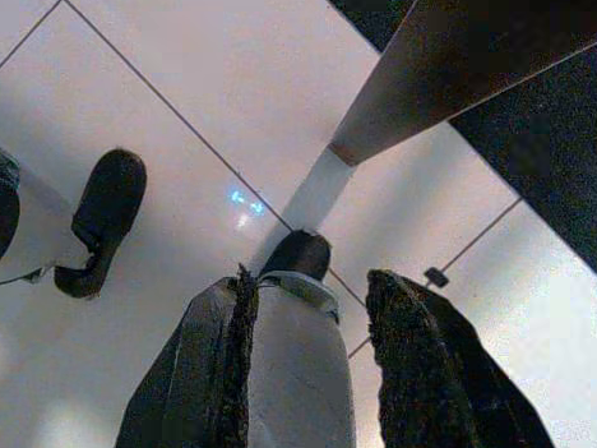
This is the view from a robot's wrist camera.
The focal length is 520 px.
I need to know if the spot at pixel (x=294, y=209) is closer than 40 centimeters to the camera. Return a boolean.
False
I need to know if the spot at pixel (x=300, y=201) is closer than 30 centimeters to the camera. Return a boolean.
False
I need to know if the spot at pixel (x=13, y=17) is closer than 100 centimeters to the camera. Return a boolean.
True
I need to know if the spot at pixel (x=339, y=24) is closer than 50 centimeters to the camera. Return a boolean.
False
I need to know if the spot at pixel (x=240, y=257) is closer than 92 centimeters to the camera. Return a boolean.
True
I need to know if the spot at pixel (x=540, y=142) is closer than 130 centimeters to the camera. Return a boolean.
True
